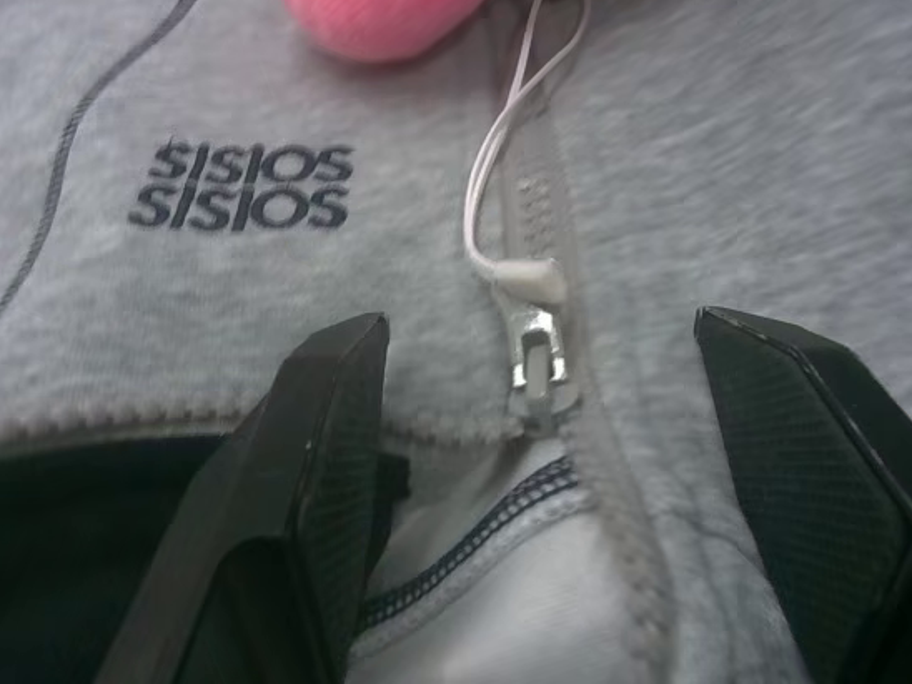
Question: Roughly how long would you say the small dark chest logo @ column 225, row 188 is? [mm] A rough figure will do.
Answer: 38

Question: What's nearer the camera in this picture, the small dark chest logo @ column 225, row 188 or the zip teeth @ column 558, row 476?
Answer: zip teeth

